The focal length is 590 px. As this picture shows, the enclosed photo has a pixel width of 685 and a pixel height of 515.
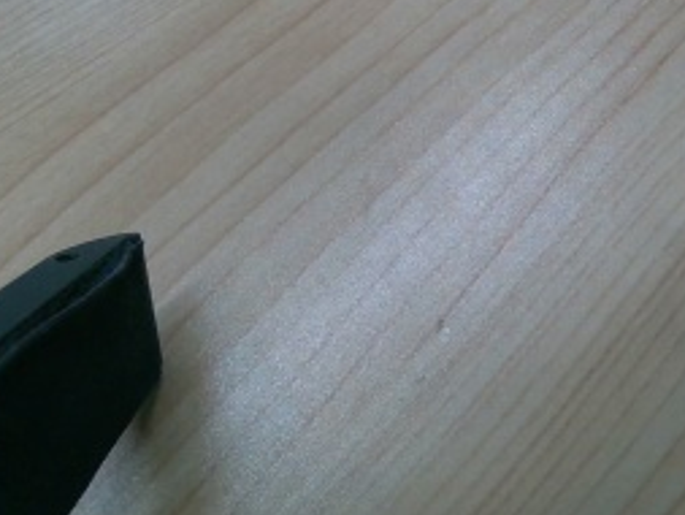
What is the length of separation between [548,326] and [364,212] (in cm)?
3.9

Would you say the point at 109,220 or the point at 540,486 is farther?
the point at 109,220

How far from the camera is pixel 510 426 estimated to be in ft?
0.301

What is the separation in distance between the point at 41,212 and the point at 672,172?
0.119 metres

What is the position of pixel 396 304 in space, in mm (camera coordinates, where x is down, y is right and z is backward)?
(8, 10, -102)

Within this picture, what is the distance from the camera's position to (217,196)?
11.3 cm

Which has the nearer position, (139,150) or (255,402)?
(255,402)

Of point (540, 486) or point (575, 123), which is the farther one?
point (575, 123)

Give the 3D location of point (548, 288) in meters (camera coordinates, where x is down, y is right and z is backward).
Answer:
(0.005, 0.036, -0.100)

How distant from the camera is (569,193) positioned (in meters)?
0.107

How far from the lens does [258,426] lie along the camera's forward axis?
0.096m

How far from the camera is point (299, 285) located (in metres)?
0.104

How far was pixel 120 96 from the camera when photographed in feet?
0.405

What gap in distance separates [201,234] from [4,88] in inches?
2.16

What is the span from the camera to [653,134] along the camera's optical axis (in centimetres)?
11.1

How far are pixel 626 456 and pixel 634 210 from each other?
0.147 feet

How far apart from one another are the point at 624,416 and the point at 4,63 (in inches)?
5.42

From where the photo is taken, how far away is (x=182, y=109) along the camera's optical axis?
12.1 cm

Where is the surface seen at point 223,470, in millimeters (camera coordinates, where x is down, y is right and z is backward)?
(33, -18, -93)

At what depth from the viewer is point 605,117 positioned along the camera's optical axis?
113mm
